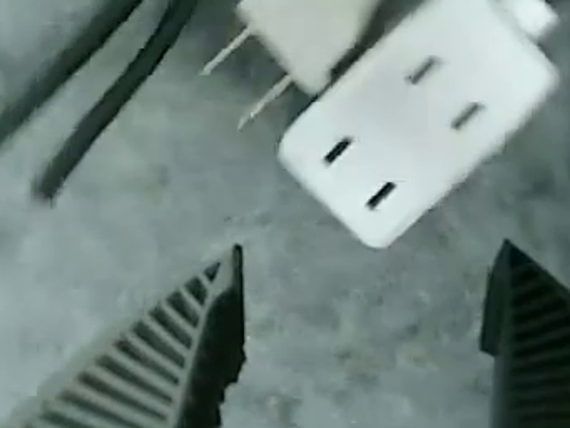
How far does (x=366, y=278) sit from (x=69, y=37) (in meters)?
0.073

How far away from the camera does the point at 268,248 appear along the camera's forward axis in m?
0.152

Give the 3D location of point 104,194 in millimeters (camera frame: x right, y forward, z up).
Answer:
(-35, 151, 4)

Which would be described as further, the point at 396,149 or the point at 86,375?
the point at 396,149

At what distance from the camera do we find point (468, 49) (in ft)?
0.423

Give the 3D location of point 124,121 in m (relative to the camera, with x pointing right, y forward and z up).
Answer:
(-0.030, 0.144, 0.018)

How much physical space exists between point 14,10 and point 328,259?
75 millimetres

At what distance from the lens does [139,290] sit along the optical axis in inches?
6.24

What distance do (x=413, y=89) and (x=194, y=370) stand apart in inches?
2.50

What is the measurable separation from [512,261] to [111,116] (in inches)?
3.12

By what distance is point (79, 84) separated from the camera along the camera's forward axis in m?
0.143

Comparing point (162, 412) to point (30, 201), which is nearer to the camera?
point (162, 412)

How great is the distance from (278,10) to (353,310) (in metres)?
0.062

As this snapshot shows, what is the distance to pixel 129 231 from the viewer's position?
0.504 ft

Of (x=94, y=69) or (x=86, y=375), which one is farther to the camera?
(x=94, y=69)

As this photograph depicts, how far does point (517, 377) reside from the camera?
0.310ft

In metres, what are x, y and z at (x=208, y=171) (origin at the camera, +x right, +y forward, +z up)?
(-0.015, 0.146, 0.008)

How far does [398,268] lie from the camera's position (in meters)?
0.152

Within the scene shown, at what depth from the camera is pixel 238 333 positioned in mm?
119

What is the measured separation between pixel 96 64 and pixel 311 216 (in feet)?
0.164

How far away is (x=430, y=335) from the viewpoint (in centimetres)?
15.8
